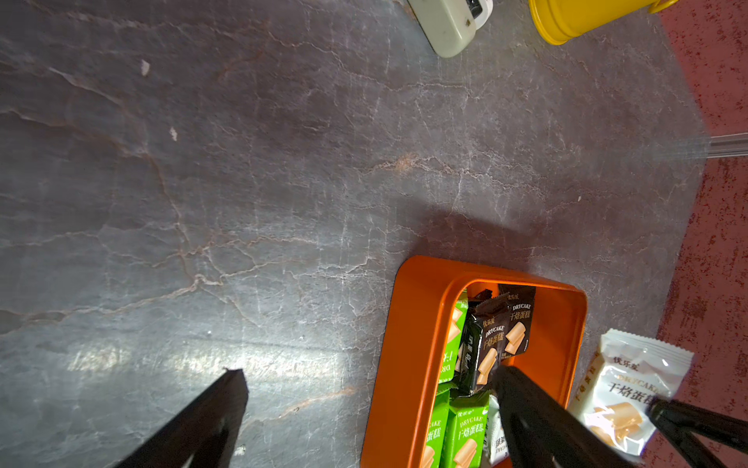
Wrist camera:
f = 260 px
### Which way should you move, and how far in each direction, so you point directly at the packet located at 631,389? In cm, please.
right by 18.0 and down by 8.4

### How far must the end effector move forward until its tips are level with the packet located at 631,389? In cm, please. Leave out the unit.
5.3

